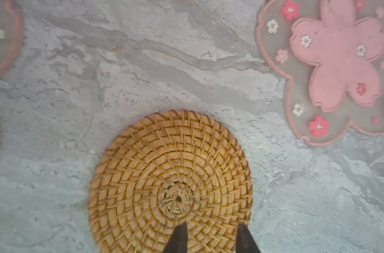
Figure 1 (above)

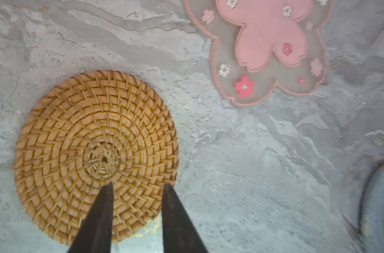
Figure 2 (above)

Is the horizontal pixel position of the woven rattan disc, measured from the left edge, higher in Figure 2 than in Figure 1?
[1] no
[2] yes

1

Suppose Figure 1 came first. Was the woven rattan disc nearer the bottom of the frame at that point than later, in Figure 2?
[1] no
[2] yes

2

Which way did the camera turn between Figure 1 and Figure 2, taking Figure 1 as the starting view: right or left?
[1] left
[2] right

2

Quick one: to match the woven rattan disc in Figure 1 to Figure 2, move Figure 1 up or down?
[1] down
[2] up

2

